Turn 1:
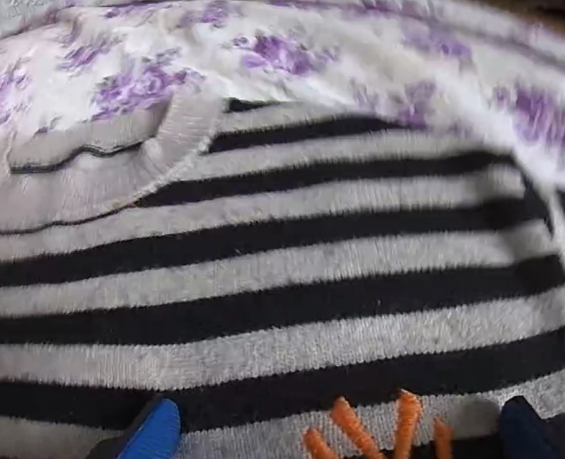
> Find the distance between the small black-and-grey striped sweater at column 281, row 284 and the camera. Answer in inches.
4.7 inches
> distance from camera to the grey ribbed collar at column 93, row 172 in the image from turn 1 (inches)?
6.4 inches
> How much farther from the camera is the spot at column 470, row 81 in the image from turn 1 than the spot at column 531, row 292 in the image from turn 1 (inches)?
2.9 inches
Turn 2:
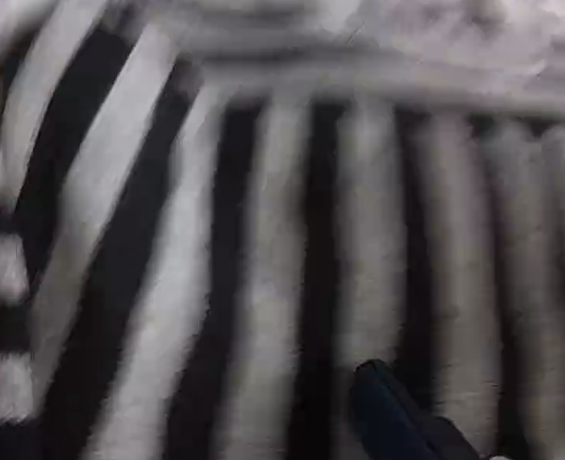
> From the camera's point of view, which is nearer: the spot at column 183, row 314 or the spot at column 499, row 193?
The spot at column 183, row 314
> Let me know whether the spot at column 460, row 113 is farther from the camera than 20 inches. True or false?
False
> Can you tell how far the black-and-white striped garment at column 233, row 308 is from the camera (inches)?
4.5 inches
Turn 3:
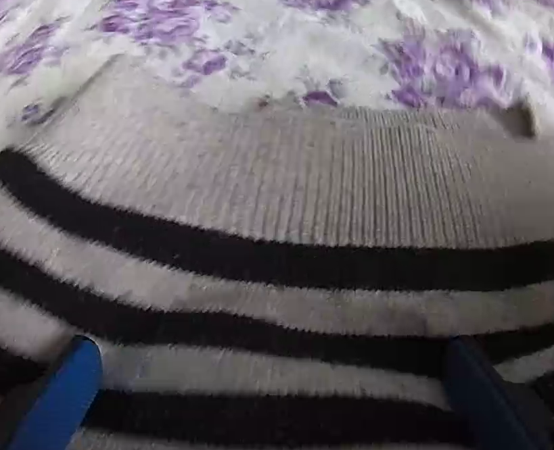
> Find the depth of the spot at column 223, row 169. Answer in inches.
5.5 inches
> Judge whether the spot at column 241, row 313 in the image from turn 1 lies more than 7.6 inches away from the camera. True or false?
False
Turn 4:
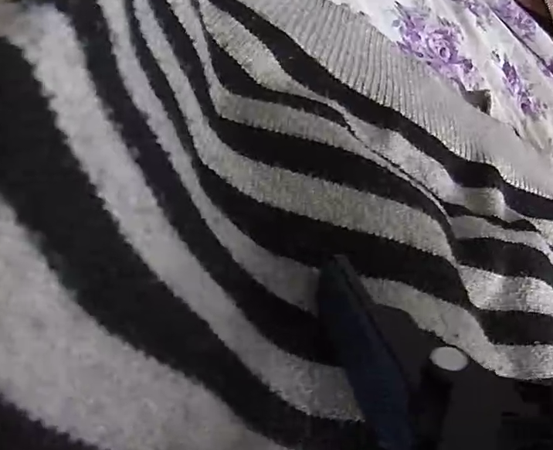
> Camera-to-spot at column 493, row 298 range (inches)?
6.6 inches
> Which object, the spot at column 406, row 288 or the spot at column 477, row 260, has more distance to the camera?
The spot at column 477, row 260
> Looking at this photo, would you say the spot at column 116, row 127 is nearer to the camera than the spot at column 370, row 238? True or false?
True
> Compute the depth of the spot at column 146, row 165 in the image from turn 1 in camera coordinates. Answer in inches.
6.3 inches
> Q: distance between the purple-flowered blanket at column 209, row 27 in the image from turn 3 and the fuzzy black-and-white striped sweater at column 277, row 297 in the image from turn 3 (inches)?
5.8 inches
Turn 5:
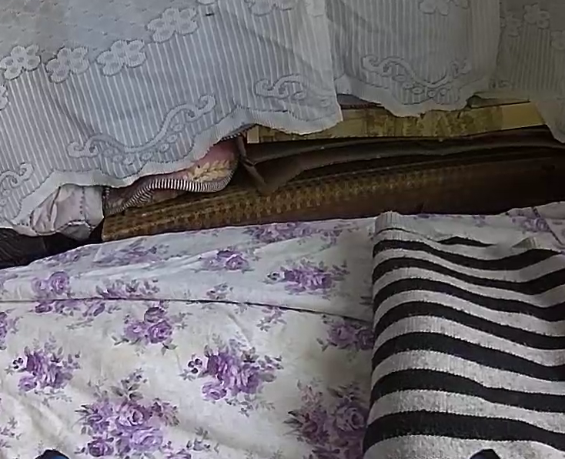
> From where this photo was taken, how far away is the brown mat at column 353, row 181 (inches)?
22.6 inches
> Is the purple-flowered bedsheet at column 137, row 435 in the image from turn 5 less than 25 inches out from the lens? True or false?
True
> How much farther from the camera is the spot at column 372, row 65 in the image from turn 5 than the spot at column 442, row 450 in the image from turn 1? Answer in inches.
16.5 inches
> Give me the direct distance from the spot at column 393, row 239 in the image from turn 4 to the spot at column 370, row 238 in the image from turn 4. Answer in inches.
0.3 inches
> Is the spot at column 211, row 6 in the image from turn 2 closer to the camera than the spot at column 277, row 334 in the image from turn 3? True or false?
False
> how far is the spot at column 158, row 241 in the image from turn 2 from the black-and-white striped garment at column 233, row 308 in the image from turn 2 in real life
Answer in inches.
1.0 inches
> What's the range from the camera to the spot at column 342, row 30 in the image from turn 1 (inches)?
8.4 inches
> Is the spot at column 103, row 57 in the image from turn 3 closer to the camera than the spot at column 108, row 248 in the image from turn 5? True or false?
True
